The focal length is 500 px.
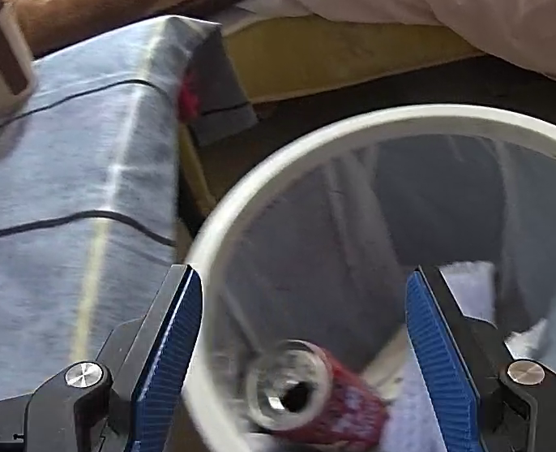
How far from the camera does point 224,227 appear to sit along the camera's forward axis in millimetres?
258

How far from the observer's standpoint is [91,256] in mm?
271

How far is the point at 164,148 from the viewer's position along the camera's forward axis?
37.7 cm

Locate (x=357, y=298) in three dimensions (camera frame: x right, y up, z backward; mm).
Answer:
(54, -51, -343)

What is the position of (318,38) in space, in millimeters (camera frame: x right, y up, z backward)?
(64, 293, -745)

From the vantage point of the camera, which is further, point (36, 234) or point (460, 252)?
point (460, 252)

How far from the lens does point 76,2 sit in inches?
28.59

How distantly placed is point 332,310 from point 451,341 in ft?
0.79

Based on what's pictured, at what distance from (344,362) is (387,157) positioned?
0.14m

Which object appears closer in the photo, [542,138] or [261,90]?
[542,138]

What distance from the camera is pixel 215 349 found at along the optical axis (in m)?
0.23

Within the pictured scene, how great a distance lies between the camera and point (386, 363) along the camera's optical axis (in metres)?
0.31

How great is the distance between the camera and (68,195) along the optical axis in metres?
0.31

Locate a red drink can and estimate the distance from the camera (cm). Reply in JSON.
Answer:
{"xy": [327, 401], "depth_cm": 22.2}

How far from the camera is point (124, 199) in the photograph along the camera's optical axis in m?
0.31

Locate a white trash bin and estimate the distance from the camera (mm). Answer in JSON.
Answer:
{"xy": [433, 123], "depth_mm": 282}

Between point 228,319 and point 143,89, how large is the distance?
237 mm

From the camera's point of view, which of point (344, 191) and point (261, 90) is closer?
point (344, 191)

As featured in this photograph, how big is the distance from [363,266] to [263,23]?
0.52m
